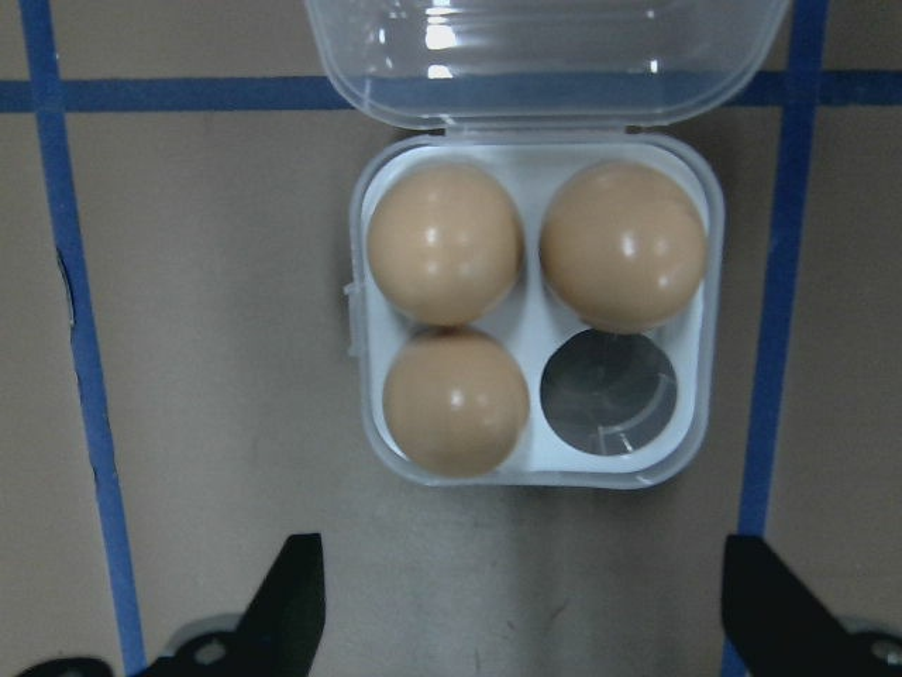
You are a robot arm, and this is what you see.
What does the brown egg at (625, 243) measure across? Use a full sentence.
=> The brown egg at (625, 243) is roughly 4.4 cm across.
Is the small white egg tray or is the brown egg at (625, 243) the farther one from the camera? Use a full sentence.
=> Of the small white egg tray and the brown egg at (625, 243), the more remote from the camera is the small white egg tray.
